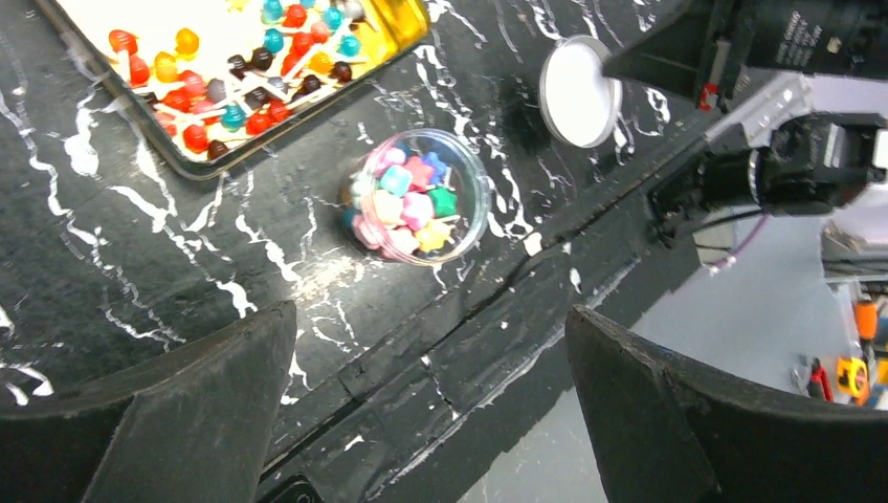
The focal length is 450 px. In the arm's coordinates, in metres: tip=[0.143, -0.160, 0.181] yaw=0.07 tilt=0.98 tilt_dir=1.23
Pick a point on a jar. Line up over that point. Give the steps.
Jar: pixel (415, 191)
Going straight down, the gripper lands at: (298, 280)
Offset right in the picture ≈ 0.068 m
Offset up in the picture ≈ 0.058 m
Picture right, in the arm's axes = (cos(yaw), sin(yaw)) = (cos(0.07), sin(0.07)) = (0.998, 0.070)
Picture up, in the arm's axes = (-sin(yaw), cos(yaw)) = (-0.070, 0.998)
Move = offset right · picture right + offset up · picture up = 0.068 · (0.998, 0.070) + 0.058 · (-0.070, 0.998) = (0.064, 0.063) m
Target = tip + move = (0.143, -0.160) + (0.064, 0.063) = (0.207, -0.097) m
Distance to move = √(0.064² + 0.063²) = 0.090 m
Lined up before moving (within 0.02 m)? 0.090 ≥ 0.02, so no
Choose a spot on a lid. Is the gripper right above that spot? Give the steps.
Lid: pixel (581, 96)
Going straight down, the gripper lands at: (298, 280)
Offset right in the picture ≈ 0.216 m
Offset up in the picture ≈ 0.143 m
Picture right, in the arm's axes = (cos(yaw), sin(yaw)) = (cos(0.07), sin(0.07)) = (0.998, 0.070)
Picture up, in the arm's axes = (-sin(yaw), cos(yaw)) = (-0.070, 0.998)
Move = offset right · picture right + offset up · picture up = 0.216 · (0.998, 0.070) + 0.143 · (-0.070, 0.998) = (0.206, 0.158) m
Target = tip + move = (0.143, -0.160) + (0.206, 0.158) = (0.349, -0.002) m
Distance to move = √(0.206² + 0.158²) = 0.260 m
Lined up (within 0.02 m)? 0.260 ≥ 0.02, so no
